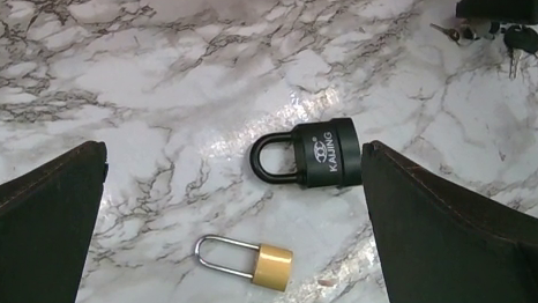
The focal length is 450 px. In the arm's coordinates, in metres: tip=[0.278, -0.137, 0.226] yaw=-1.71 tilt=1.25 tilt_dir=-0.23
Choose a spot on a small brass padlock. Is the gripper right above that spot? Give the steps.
Small brass padlock: pixel (273, 268)
Going straight down, the gripper lands at: (171, 217)
Gap right in the image ≈ 0.075 m
Gap up in the image ≈ -0.037 m
Image right, in the arm's axes = (cos(yaw), sin(yaw)) = (cos(-1.71), sin(-1.71)) = (-0.139, -0.990)
Image up, in the arm's axes = (-sin(yaw), cos(yaw)) = (0.990, -0.139)
Move = gap right × image right + gap up × image up = 0.075 × (-0.139, -0.990) + (-0.037) × (0.990, -0.139) = (-0.047, -0.069) m
New position = tip + move = (0.278, -0.137) + (-0.047, -0.069) = (0.231, -0.206) m
Distance to move = √((-0.047)² + (-0.069)²) = 0.083 m
Lined up (within 0.02 m)? 0.083 ≥ 0.02, so no
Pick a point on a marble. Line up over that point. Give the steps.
Marble: pixel (31, 59)
Going straight down, the gripper lands at: (171, 217)
Gap right in the image ≈ -0.115 m
Gap up in the image ≈ 0.114 m
Image right, in the arm's axes = (cos(yaw), sin(yaw)) = (cos(-1.71), sin(-1.71)) = (-0.139, -0.990)
Image up, in the arm's axes = (-sin(yaw), cos(yaw)) = (0.990, -0.139)
Move = gap right × image right + gap up × image up = -0.115 × (-0.139, -0.990) + 0.114 × (0.990, -0.139) = (0.129, 0.098) m
New position = tip + move = (0.278, -0.137) + (0.129, 0.098) = (0.407, -0.039) m
Distance to move = √(0.129² + 0.098²) = 0.162 m
Lined up to begin with (within 0.02 m)? 0.162 ≥ 0.02, so no
